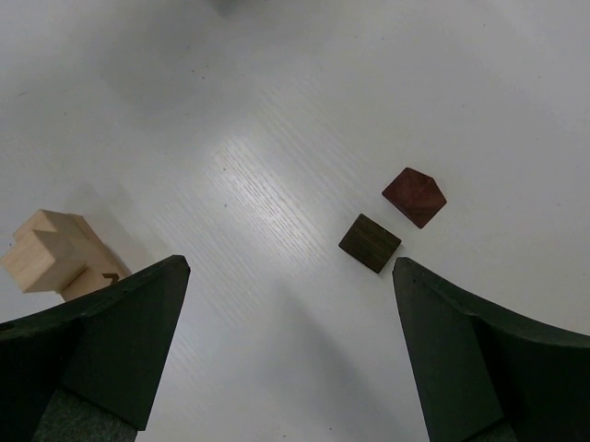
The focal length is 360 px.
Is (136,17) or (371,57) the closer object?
(371,57)

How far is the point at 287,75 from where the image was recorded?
304 mm

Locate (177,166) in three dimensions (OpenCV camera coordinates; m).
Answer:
(-0.106, -0.044, 0.304)

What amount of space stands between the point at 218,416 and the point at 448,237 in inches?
8.67

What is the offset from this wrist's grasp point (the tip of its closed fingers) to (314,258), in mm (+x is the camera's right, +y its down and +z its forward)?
(15, 12, 131)

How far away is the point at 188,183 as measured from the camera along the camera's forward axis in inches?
11.84

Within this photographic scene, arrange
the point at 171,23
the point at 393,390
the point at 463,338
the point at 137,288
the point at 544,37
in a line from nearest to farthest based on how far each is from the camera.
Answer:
the point at 463,338
the point at 137,288
the point at 393,390
the point at 544,37
the point at 171,23

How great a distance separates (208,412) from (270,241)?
0.451 feet

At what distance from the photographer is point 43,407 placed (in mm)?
69

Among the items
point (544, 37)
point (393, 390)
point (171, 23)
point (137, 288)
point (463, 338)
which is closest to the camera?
point (463, 338)

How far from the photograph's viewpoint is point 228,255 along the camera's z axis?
0.29 m

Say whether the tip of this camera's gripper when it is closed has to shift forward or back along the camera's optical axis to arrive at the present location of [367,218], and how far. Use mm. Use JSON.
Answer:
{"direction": "forward", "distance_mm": 113}

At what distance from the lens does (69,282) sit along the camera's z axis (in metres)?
0.25

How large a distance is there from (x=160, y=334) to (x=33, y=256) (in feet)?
0.53

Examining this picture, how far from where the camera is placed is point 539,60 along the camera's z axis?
28.1cm

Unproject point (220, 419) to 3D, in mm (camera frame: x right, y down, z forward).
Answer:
(-62, 152, 270)

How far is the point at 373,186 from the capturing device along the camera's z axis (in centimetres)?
28.2

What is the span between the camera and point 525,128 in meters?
0.28

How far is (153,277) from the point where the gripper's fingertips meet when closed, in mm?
53

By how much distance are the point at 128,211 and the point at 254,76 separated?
0.16 metres

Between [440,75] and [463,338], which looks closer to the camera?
[463,338]

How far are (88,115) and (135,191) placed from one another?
87 mm

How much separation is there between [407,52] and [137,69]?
236mm

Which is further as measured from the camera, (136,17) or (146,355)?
(136,17)

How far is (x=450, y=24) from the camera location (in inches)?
11.57

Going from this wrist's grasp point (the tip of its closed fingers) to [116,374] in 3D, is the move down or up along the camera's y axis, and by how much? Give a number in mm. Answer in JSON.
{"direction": "down", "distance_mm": 22}

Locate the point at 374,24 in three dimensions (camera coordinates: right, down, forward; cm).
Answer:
(6.0, -16.3, 30.2)
